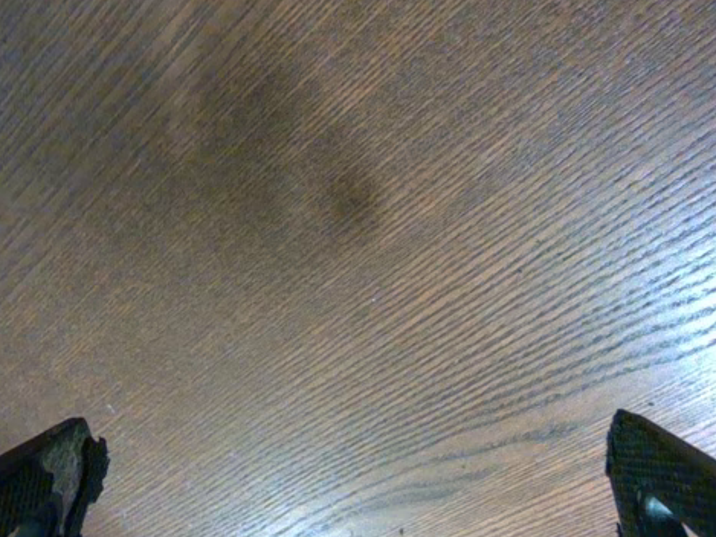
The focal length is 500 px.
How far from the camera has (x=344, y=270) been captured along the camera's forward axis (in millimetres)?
172

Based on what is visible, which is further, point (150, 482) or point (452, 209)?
point (150, 482)

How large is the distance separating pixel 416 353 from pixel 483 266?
0.039m

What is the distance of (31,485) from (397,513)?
0.161 metres

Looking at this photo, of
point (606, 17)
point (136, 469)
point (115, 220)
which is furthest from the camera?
point (136, 469)

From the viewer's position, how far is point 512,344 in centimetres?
17.2

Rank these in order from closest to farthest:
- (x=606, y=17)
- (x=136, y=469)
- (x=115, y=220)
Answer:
(x=606, y=17)
(x=115, y=220)
(x=136, y=469)

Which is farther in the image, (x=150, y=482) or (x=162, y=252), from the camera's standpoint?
(x=150, y=482)

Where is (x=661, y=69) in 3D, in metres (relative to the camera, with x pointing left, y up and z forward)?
(-0.085, 0.056, 0.141)

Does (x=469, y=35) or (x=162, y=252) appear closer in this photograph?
(x=469, y=35)

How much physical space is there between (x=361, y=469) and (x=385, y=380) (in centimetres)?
4.2

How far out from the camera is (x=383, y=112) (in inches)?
6.06

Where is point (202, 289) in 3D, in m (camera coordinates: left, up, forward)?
(0.058, -0.008, 0.181)

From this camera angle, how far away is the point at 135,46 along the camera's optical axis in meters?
0.157

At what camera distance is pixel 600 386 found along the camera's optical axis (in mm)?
173

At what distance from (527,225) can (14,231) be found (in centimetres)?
18.9

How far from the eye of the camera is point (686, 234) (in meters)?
0.154

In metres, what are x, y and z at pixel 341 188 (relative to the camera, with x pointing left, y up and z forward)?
(0.006, 0.026, 0.163)

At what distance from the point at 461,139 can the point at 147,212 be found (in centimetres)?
11.2

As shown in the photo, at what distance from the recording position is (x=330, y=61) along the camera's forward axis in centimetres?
15.1

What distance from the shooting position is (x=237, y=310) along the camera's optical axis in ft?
0.597

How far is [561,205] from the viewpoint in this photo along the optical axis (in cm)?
15.6

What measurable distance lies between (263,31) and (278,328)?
10.1cm
